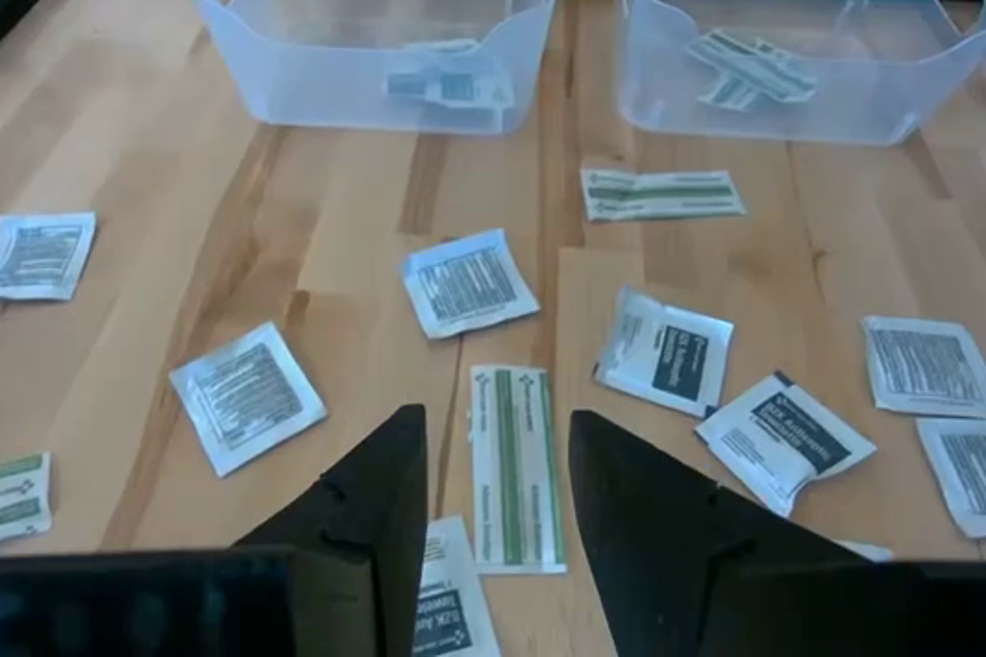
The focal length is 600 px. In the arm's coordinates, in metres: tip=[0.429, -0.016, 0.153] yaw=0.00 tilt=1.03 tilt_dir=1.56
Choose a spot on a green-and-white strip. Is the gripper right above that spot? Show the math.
Green-and-white strip: pixel (513, 456)
Spot straight below the gripper: (475, 621)
Error right in the picture ≈ 0.017 m
Error up in the picture ≈ 0.063 m
Picture right, in the arm's axes = (cos(yaw), sin(yaw)) = (cos(0.00), sin(0.00)) = (1.000, 0.000)
Picture up, in the arm's axes = (-sin(yaw), cos(yaw)) = (0.000, 1.000)
Move = error right × picture right + error up × picture up = 0.017 × (1.000, 0.000) + 0.063 × (0.000, 1.000) = (0.017, 0.063) m
Target = tip + move = (0.429, -0.016) + (0.017, 0.063) = (0.446, 0.047) m
Distance to move = √(0.017² + 0.063²) = 0.065 m
Lined up (within 0.02 m)? 0.065 ≥ 0.02, so no
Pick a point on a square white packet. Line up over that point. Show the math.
Square white packet: pixel (246, 391)
Spot straight below the gripper: (475, 621)
Error right in the picture ≈ -0.100 m
Error up in the picture ≈ 0.093 m
Picture right, in the arm's axes = (cos(yaw), sin(yaw)) = (cos(0.00), sin(0.00)) = (1.000, 0.000)
Picture up, in the arm's axes = (-sin(yaw), cos(yaw)) = (0.000, 1.000)
Move = error right × picture right + error up × picture up = -0.100 × (1.000, 0.000) + 0.093 × (0.000, 1.000) = (-0.100, 0.093) m
Target = tip + move = (0.429, -0.016) + (-0.100, 0.093) = (0.329, 0.077) m
Distance to move = √((-0.100)² + 0.093²) = 0.137 m
Lined up before moving (within 0.02 m)? 0.137 ≥ 0.02, so no
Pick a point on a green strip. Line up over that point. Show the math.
Green strip: pixel (28, 463)
Spot straight below the gripper: (475, 621)
Error right in the picture ≈ -0.187 m
Error up in the picture ≈ 0.060 m
Picture right, in the arm's axes = (cos(yaw), sin(yaw)) = (cos(0.00), sin(0.00)) = (1.000, 0.000)
Picture up, in the arm's axes = (-sin(yaw), cos(yaw)) = (0.000, 1.000)
Move = error right × picture right + error up × picture up = -0.187 × (1.000, 0.000) + 0.060 × (0.000, 1.000) = (-0.187, 0.060) m
Target = tip + move = (0.429, -0.016) + (-0.187, 0.060) = (0.242, 0.044) m
Distance to move = √((-0.187)² + 0.060²) = 0.196 m
Lined up before moving (within 0.02 m)? 0.196 ≥ 0.02, so no
